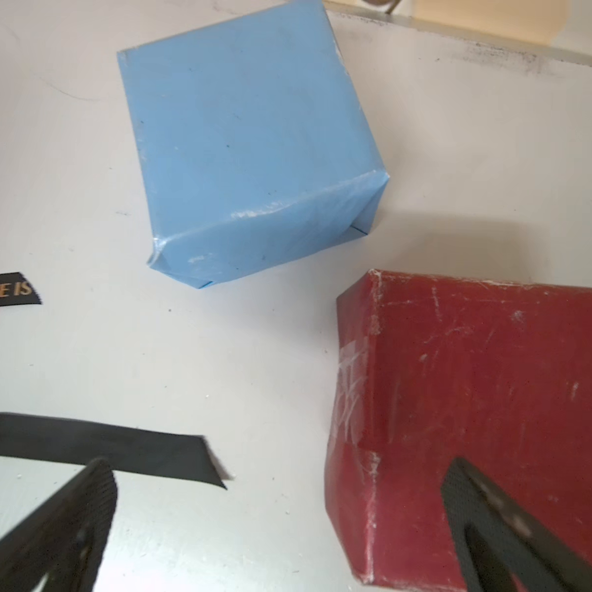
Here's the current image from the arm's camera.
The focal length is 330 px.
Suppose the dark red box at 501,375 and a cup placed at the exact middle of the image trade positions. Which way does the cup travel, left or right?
right

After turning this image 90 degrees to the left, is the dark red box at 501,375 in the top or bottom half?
top

